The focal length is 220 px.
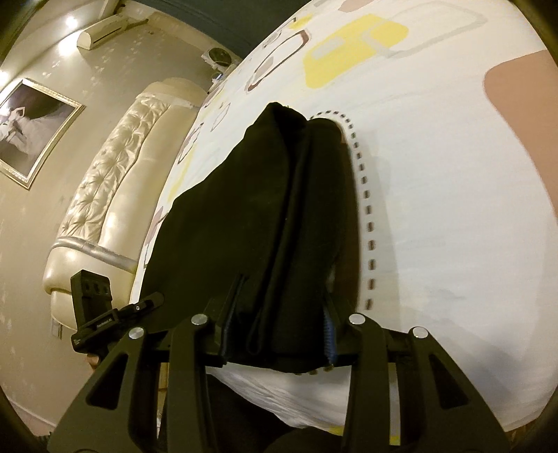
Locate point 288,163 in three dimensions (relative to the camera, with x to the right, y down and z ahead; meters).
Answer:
(0.006, -0.040, 0.134)

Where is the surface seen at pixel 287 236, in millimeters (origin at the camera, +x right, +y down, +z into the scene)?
(5, 6, 115)

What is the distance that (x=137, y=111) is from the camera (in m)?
1.22

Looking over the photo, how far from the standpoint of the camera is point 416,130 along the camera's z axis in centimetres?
11.6

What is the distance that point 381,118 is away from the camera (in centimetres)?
14.3

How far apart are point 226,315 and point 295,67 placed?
1.422 ft

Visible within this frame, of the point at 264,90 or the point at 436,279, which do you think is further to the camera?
the point at 264,90

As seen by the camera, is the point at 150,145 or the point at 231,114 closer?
the point at 231,114

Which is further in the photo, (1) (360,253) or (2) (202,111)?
(2) (202,111)

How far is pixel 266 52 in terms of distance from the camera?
67.1 centimetres

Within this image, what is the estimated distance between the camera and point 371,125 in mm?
149

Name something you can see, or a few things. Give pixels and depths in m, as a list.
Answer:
- cream tufted headboard [115,195]: 0.967 m

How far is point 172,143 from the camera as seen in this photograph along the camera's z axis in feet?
4.14

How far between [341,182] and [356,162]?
0.113 ft

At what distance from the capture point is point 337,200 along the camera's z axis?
0.12m

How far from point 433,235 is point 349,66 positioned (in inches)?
9.06

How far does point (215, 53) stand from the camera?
1955 mm

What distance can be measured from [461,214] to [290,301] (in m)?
0.10
